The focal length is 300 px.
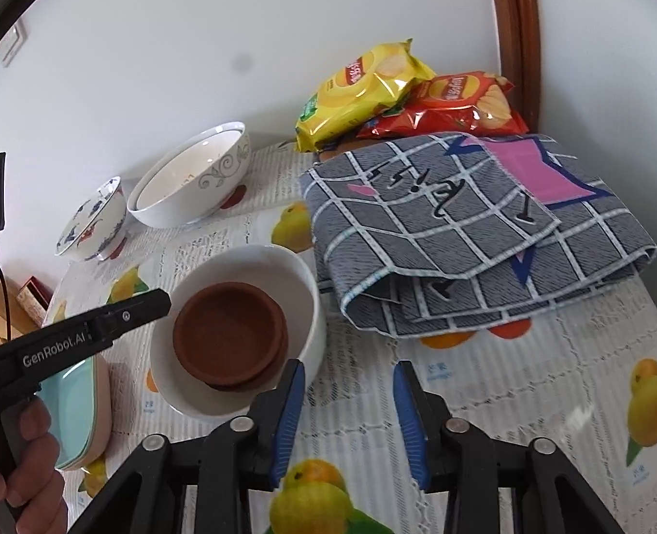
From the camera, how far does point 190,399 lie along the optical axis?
0.517ft

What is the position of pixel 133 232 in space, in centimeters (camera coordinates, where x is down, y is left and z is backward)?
(-6.7, 34.1, -43.8)

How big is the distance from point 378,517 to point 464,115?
357 mm

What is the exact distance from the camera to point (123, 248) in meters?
0.41

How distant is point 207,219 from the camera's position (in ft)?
1.19

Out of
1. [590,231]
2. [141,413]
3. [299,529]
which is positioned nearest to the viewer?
[299,529]

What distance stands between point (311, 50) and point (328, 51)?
0.083 feet

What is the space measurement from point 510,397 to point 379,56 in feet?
1.16

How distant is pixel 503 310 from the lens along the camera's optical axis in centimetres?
17.1

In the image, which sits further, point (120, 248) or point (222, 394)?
point (120, 248)

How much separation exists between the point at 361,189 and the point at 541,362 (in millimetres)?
189

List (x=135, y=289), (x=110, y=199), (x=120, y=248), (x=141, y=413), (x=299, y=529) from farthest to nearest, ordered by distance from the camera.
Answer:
1. (x=120, y=248)
2. (x=110, y=199)
3. (x=135, y=289)
4. (x=141, y=413)
5. (x=299, y=529)

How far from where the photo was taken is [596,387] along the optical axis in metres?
0.12

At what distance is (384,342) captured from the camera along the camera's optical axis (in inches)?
7.56

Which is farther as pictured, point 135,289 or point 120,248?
point 120,248

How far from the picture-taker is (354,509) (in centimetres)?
13.1

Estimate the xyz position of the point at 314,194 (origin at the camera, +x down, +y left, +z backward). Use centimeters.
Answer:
(-5.8, 1.2, -23.2)

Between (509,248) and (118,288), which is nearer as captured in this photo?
(509,248)

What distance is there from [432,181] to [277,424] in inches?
8.48

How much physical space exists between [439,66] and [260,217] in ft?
1.25

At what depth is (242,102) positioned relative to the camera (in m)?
0.41

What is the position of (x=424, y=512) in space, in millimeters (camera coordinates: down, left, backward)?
(137, -52, -118)

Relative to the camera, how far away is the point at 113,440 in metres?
0.20
